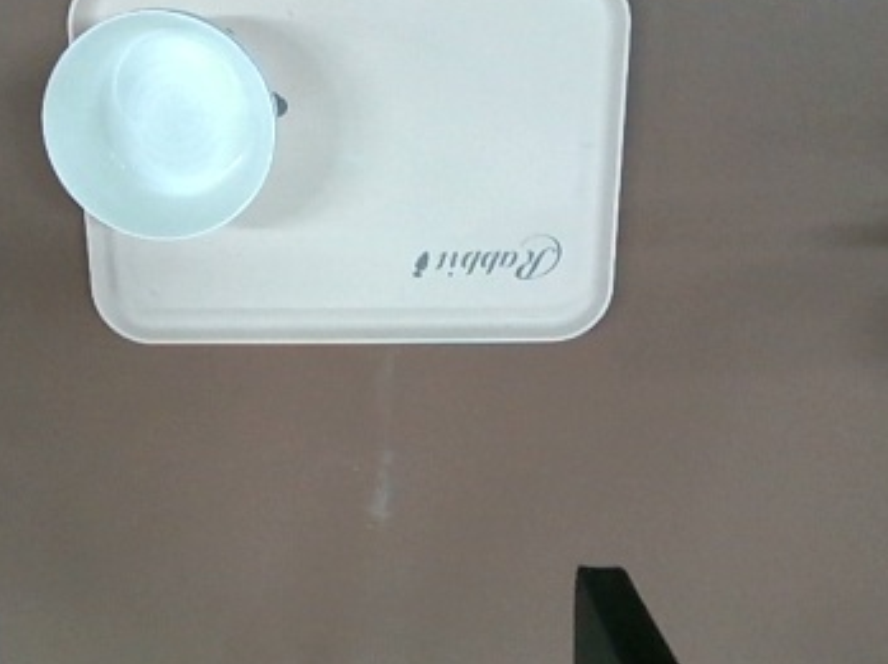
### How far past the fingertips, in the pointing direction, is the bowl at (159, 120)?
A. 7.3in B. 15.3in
B

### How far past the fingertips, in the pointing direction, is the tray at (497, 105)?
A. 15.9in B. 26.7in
A

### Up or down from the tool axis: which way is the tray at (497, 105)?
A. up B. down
A

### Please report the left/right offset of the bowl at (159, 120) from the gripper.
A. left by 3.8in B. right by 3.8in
A

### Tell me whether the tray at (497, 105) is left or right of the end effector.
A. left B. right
B

